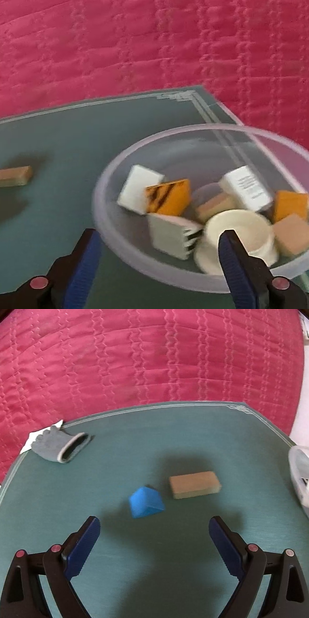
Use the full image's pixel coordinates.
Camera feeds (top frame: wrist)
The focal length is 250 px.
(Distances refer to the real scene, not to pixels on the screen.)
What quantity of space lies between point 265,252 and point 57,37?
2.006ft

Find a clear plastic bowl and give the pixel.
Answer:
(117, 235)

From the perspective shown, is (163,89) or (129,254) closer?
(129,254)

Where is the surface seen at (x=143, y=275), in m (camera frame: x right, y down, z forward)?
(-0.009, 0.093, 0.177)

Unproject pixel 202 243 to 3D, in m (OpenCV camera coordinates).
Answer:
(0.036, 0.067, 0.178)

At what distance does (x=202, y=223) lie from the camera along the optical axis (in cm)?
20.0

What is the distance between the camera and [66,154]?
36.6 centimetres

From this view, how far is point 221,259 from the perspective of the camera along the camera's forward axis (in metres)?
0.102

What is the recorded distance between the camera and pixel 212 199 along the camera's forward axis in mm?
220

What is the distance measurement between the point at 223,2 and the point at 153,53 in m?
0.226

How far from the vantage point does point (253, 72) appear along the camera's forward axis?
0.609 m

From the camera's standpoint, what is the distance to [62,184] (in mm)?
296

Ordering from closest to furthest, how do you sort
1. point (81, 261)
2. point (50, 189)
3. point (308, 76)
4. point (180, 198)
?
1. point (81, 261)
2. point (180, 198)
3. point (50, 189)
4. point (308, 76)

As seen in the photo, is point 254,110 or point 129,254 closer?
point 129,254

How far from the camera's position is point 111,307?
15.4 cm

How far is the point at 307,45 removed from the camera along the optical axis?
0.574m

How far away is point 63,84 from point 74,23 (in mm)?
159

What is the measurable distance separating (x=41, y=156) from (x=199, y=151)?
0.798 feet
